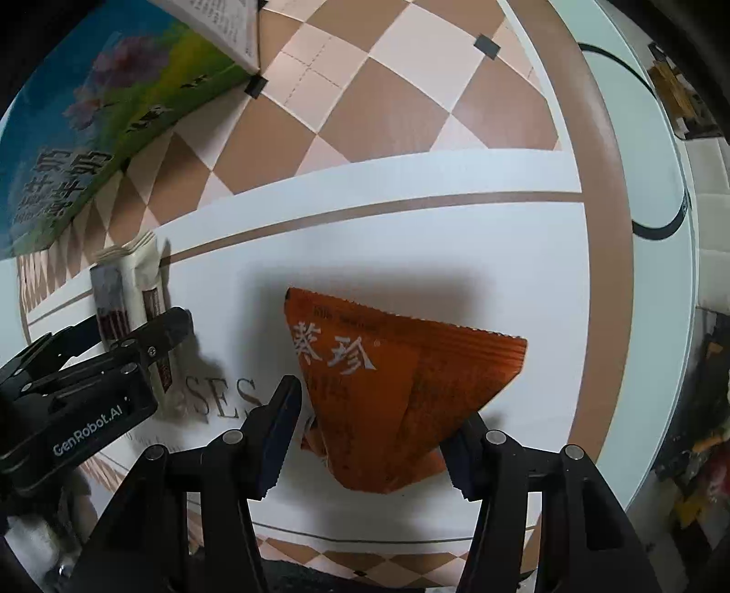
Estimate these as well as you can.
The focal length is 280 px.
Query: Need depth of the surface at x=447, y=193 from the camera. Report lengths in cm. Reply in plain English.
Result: The camera sees the surface at x=447, y=193 at a depth of 10.7 centimeters.
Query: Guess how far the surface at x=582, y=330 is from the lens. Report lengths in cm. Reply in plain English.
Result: From the viewpoint of this photo, the surface at x=582, y=330 is 10.7 centimeters away.
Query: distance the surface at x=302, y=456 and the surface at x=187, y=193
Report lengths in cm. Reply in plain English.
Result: A string stretched from the surface at x=302, y=456 to the surface at x=187, y=193 would measure 16.7 centimeters.
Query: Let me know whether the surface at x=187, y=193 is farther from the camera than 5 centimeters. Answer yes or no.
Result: Yes.
